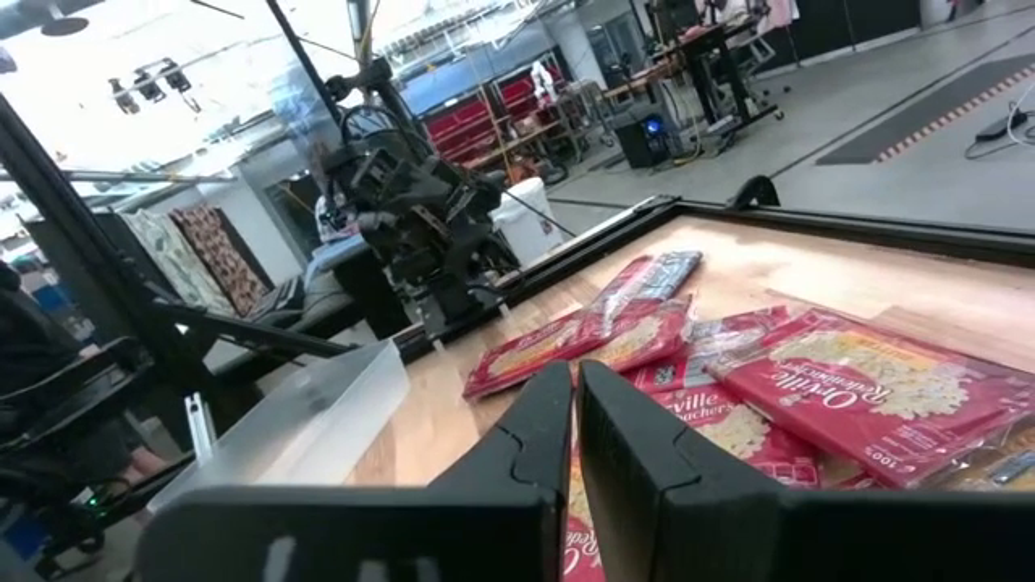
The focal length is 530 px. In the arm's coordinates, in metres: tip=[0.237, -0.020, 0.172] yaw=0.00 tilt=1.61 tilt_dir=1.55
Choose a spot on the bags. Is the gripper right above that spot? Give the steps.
Bags: pixel (777, 388)
Going straight down, the gripper lands: below the picture
Offset right in the picture ≈ 0.091 m
Offset up in the picture ≈ 0.206 m
Picture right, in the arm's axes = (cos(yaw), sin(yaw)) = (cos(0.00), sin(0.00)) = (1.000, 0.000)
Picture up, in the arm's axes = (-sin(yaw), cos(yaw)) = (0.000, 1.000)
Move = offset right · picture right + offset up · picture up = 0.091 · (1.000, 0.000) + 0.206 · (0.000, 1.000) = (0.091, 0.206) m
Goal = tip + move = (0.237, -0.020) + (0.091, 0.206) = (0.328, 0.186) m
Length of the move = √(0.091² + 0.206²) = 0.225 m
Lined up (within 0.02 m)? 0.225 ≥ 0.02, so no
